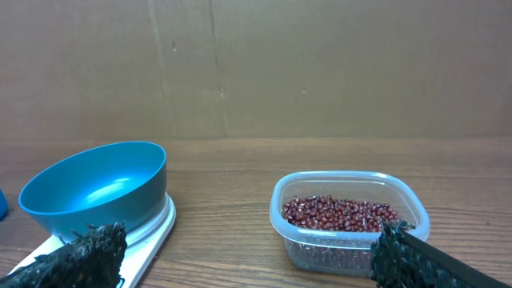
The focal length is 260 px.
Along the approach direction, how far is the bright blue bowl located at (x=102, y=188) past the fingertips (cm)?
25.7 centimetres

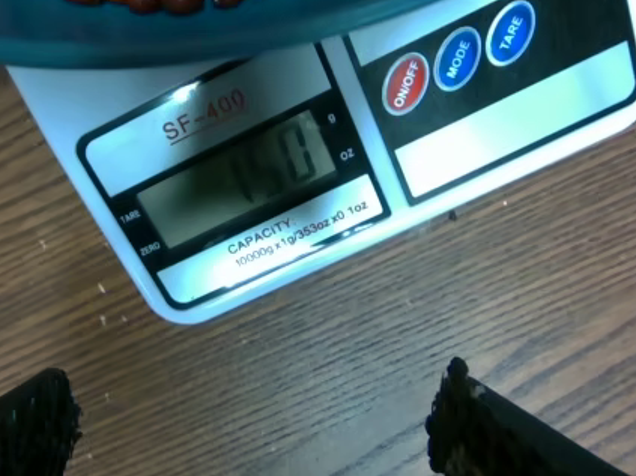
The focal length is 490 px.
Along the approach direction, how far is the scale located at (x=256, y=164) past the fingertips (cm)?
5.4 centimetres

